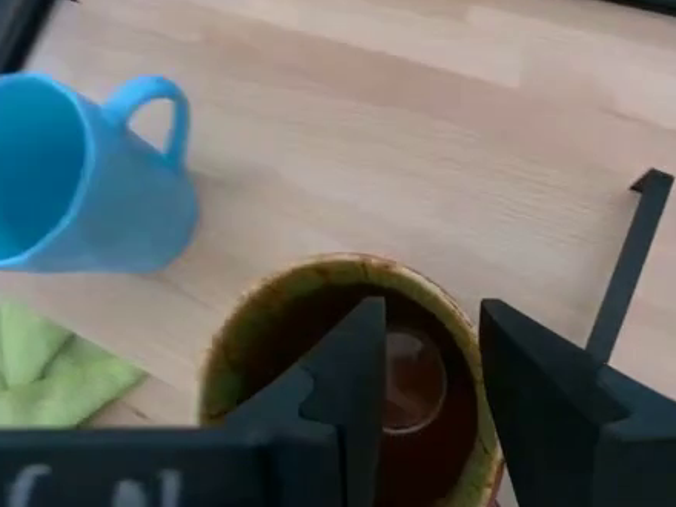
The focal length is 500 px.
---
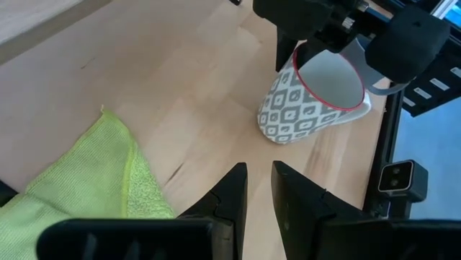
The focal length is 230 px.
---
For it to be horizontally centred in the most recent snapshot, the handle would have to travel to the left.
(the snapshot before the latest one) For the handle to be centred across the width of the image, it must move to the right.
